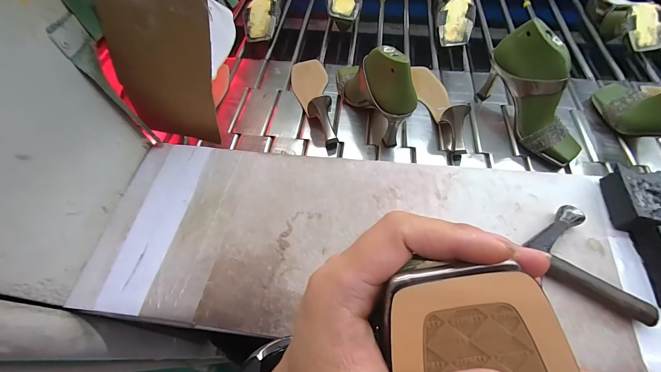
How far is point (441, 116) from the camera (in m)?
0.504
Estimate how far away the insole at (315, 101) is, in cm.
55.0
